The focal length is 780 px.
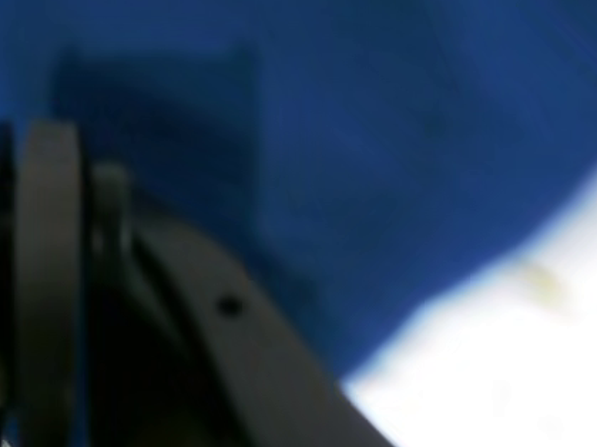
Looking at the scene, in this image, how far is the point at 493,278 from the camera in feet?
0.661

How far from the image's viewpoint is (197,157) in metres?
0.180

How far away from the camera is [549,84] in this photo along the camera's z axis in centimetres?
18.6

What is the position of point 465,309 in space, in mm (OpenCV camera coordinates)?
(37, 21, 203)

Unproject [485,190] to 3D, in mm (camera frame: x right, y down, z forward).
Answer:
(39, -7, 193)

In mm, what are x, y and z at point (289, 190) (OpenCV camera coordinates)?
(-3, -8, 185)

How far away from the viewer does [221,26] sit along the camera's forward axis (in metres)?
0.185

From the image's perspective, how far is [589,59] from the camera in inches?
7.25

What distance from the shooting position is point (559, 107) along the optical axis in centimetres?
18.7

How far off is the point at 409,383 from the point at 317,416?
0.460 ft

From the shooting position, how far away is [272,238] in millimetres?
184

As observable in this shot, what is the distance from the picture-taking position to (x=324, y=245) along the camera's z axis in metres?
0.188

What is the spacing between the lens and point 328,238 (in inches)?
7.40

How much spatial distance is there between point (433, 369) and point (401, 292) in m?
0.025
